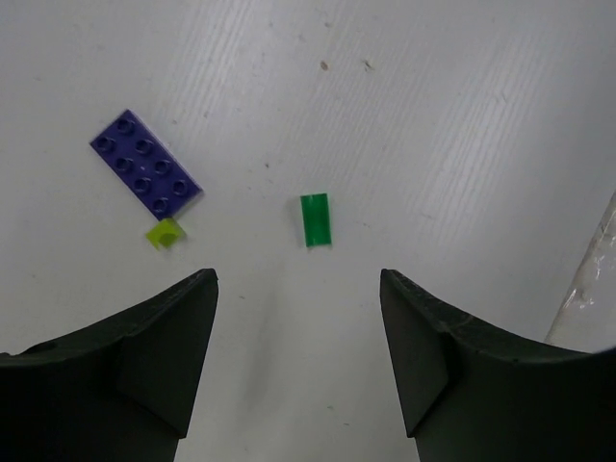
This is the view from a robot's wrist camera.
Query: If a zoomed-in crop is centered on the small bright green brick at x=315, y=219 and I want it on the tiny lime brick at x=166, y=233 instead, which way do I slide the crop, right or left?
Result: Left
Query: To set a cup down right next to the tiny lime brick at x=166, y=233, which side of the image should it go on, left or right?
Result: Left
